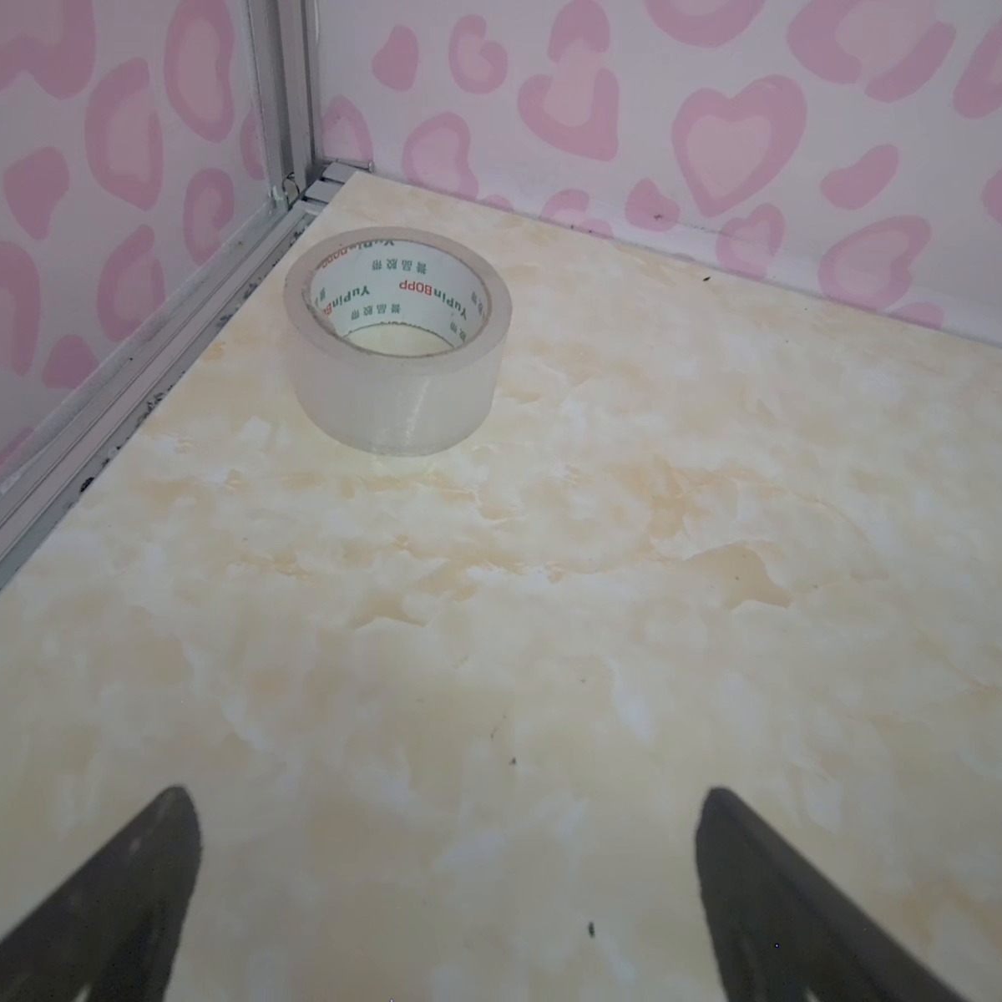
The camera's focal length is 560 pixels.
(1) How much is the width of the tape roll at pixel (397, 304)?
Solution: My estimate is 9.0 cm.
